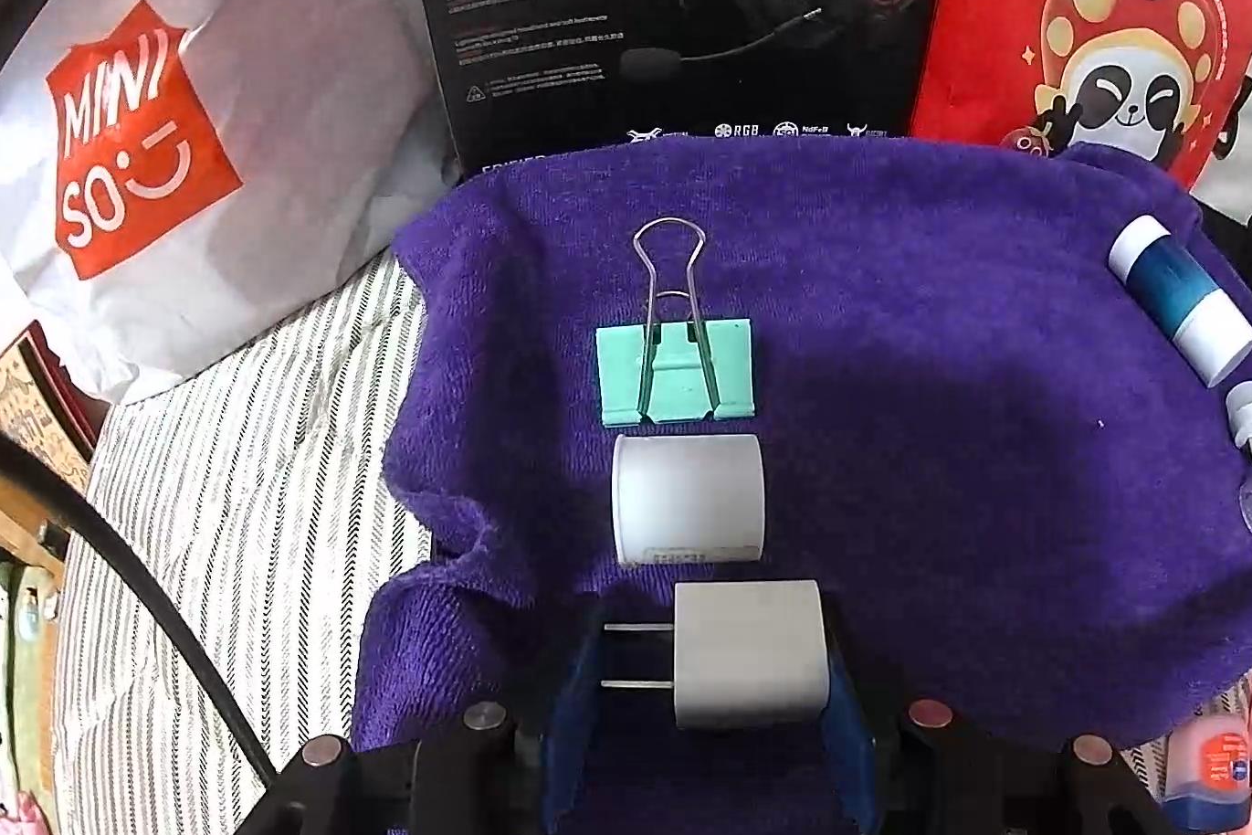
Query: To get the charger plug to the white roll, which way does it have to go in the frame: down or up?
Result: Up.
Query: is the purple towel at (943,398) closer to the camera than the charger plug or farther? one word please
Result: Farther.
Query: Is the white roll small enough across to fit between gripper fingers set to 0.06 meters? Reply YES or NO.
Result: YES.
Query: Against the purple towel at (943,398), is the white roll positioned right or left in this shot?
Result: Left.
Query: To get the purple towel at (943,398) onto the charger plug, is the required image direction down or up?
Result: Down.
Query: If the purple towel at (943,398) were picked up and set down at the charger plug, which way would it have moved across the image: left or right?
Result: Left.
